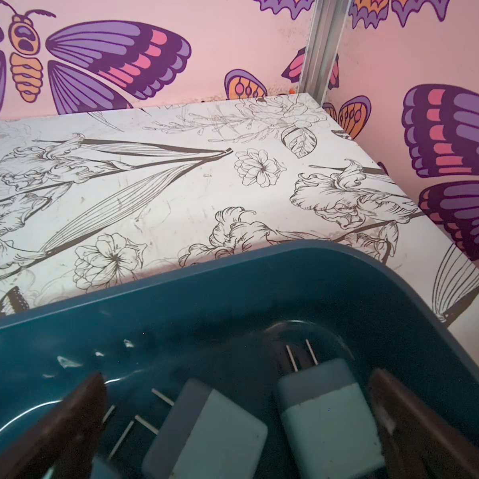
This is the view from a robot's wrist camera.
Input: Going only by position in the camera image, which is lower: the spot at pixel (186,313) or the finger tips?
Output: the finger tips
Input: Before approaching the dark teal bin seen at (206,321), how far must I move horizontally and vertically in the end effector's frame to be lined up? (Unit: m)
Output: left by 0.021 / down by 0.029
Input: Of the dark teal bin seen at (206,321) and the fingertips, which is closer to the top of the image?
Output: the dark teal bin seen at (206,321)
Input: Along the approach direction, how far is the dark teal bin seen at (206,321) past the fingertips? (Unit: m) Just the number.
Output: 0.061
